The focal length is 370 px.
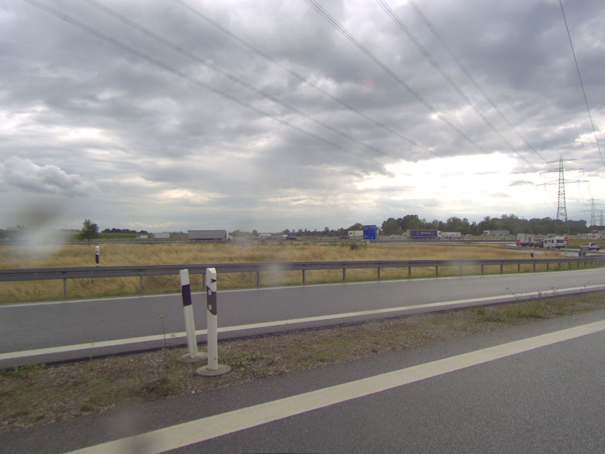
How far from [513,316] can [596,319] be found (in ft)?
4.25

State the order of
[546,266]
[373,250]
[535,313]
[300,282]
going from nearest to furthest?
[535,313] → [300,282] → [546,266] → [373,250]

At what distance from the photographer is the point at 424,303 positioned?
27.8 ft

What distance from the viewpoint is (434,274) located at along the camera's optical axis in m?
17.0

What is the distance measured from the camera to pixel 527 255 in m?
24.4

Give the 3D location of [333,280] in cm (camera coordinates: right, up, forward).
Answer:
(113, -191, 1378)

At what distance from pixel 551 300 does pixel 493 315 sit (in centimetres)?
291

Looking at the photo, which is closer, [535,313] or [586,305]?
[535,313]

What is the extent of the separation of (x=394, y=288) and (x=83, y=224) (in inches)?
3210

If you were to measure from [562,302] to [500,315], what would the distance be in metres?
2.61

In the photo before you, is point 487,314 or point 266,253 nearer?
point 487,314

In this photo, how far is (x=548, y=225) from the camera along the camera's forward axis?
249ft

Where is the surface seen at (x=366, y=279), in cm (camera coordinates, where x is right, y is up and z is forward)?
(245, -193, 1443)

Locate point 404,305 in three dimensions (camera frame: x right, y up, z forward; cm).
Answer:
(223, -165, 828)

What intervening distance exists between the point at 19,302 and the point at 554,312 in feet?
37.9

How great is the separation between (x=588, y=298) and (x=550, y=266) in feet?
60.8

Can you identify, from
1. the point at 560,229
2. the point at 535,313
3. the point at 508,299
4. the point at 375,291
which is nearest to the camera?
the point at 535,313

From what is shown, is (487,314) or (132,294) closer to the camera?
(487,314)

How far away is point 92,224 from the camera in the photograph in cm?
7706

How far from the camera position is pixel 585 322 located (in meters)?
6.48

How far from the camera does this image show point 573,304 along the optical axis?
8443 millimetres

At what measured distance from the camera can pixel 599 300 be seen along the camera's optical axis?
8934 millimetres

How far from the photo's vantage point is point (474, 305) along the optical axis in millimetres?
7879
